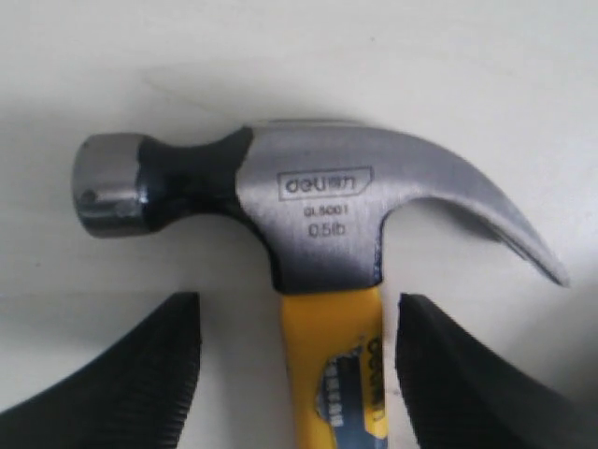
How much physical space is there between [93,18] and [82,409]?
88 mm

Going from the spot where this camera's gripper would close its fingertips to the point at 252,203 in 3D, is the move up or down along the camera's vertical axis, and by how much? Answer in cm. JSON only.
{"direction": "up", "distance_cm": 3.2}

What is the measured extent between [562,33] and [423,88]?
0.038m

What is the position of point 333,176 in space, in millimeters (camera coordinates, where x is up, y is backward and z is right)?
(6, -94, 7)

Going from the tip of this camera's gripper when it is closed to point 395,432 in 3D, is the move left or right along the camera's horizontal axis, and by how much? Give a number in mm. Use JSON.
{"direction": "right", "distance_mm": 28}

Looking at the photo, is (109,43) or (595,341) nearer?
(109,43)

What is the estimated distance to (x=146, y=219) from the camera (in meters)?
0.096

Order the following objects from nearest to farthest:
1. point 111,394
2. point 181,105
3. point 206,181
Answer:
1. point 111,394
2. point 206,181
3. point 181,105

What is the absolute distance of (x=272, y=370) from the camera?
0.434ft

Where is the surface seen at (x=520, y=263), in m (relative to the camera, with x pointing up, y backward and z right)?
(-0.017, -0.131, 0.063)

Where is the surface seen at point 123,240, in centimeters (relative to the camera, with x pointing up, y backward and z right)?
(-1.0, -12.2, -4.6)

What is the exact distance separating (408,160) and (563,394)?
9.8 cm

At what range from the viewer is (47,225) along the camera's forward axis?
12.1cm

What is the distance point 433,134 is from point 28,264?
0.112 m

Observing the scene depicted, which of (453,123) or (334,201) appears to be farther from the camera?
(453,123)

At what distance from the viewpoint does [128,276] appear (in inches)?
4.91

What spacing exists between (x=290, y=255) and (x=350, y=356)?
1.14 inches

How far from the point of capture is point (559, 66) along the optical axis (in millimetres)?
120

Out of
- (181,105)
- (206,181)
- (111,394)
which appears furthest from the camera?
(181,105)

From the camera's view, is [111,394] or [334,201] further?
[334,201]

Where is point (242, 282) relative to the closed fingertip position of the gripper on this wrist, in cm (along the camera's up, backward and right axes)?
(1.0, -0.7, -1.7)

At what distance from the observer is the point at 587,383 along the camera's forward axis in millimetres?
140

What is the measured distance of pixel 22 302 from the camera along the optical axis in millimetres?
124

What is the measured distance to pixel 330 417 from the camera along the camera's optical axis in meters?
0.111

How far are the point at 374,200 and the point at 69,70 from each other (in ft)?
0.263

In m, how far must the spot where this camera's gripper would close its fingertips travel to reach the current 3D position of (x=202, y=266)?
0.032

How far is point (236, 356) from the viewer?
0.429 ft
